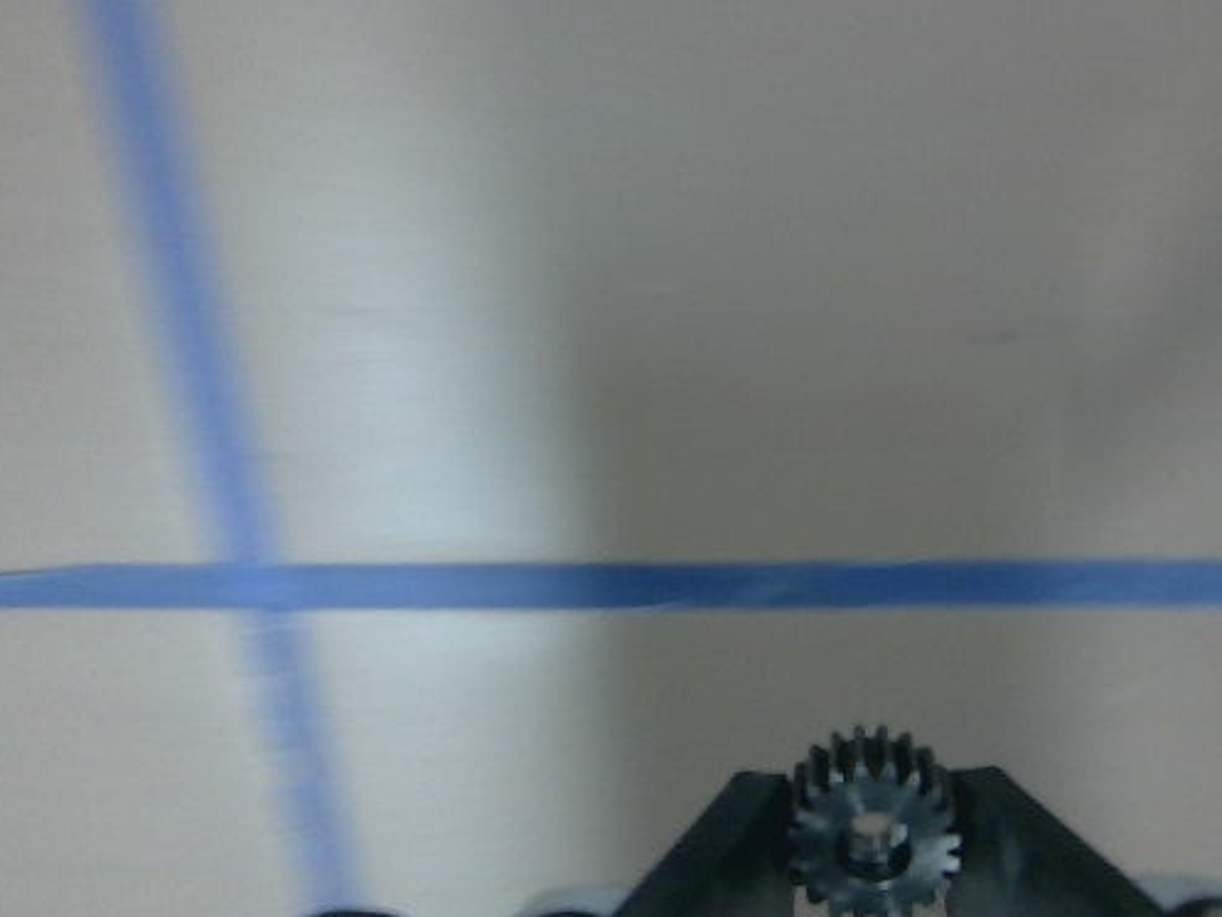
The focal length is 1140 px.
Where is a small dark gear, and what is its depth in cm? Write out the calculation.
Location: (876, 844)
Edges: (875, 733), (875, 915)
Apparent size = 915 − 733 = 182 px
Actual size ≈ 2.2 cm
Distance from the camera = focal length × actual size ÷ apparent size = 1140 × 2.2 ÷ 182 = 13.8 cm
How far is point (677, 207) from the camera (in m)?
0.207
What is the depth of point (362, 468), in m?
0.224
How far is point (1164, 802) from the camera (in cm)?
23.2
